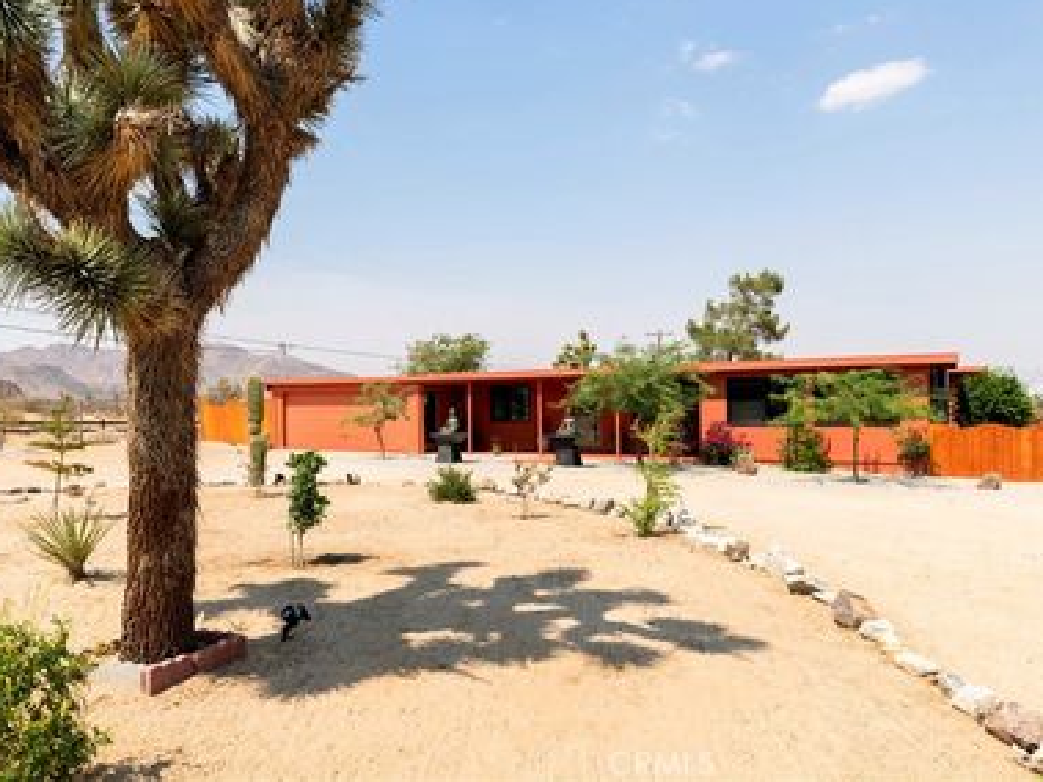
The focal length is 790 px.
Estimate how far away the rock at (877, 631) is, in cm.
714.8
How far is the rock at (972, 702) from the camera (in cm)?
563.7
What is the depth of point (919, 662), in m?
6.41
